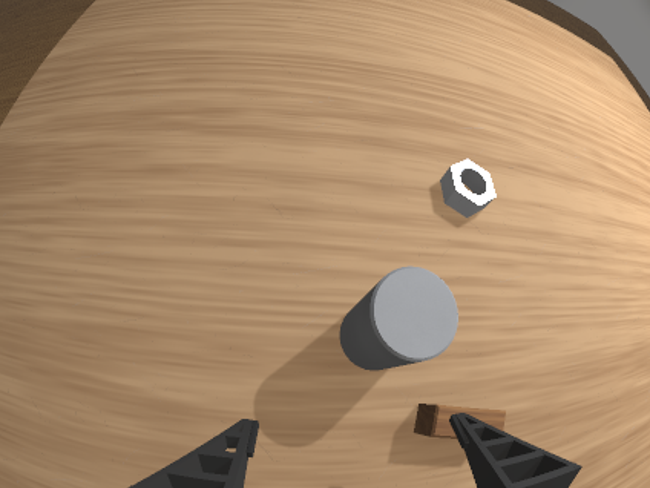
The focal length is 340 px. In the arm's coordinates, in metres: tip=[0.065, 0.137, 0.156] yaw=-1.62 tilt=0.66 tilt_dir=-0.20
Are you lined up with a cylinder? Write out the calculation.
Cylinder: at (400, 321)
Going straight down, the gripper lands at: (333, 414)
Error right in the picture ≈ 0.017 m
Error up in the picture ≈ 0.044 m
Picture right, in the arm's axes = (cos(yaw), sin(yaw)) = (cos(-1.62), sin(-1.62)) = (-0.049, -0.999)
Picture up, in the arm's axes = (-sin(yaw), cos(yaw)) = (0.999, -0.049)
Move = error right · picture right + error up · picture up = 0.017 · (-0.049, -0.999) + 0.044 · (0.999, -0.049) = (0.043, -0.019) m
New position = tip + move = (0.065, 0.137) + (0.043, -0.019) = (0.108, 0.118) m
Length of the move = √(0.043² + (-0.019)²) = 0.047 m
Lined up (within 0.02 m)? 0.047 ≥ 0.02, so no
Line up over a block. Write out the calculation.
Block: at (439, 419)
Going straight down, the gripper lands at: (333, 414)
Error right in the picture ≈ 0.055 m
Error up in the picture ≈ -0.005 m
Picture right, in the arm's axes = (cos(yaw), sin(yaw)) = (cos(-1.62), sin(-1.62)) = (-0.049, -0.999)
Picture up, in the arm's axes = (-sin(yaw), cos(yaw)) = (0.999, -0.049)
Move = error right · picture right + error up · picture up = 0.055 · (-0.049, -0.999) + (-0.005) · (0.999, -0.049) = (-0.008, -0.055) m
New position = tip + move = (0.065, 0.137) + (-0.008, -0.055) = (0.057, 0.082) m
Length of the move = √((-0.008)² + (-0.055)²) = 0.056 m
Lined up before moving (within 0.02 m)? 0.056 ≥ 0.02, so no
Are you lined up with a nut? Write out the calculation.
Nut: at (472, 181)
Going straight down, the gripper lands at: (333, 414)
Error right in the picture ≈ 0.119 m
Error up in the picture ≈ 0.170 m
Picture right, in the arm's axes = (cos(yaw), sin(yaw)) = (cos(-1.62), sin(-1.62)) = (-0.049, -0.999)
Picture up, in the arm's axes = (-sin(yaw), cos(yaw)) = (0.999, -0.049)
Move = error right · picture right + error up · picture up = 0.119 · (-0.049, -0.999) + 0.170 · (0.999, -0.049) = (0.164, -0.127) m
New position = tip + move = (0.065, 0.137) + (0.164, -0.127) = (0.229, 0.010) m
Length of the move = √(0.164² + (-0.127)²) = 0.207 m
Lined up (within 0.02 m)? 0.207 ≥ 0.02, so no
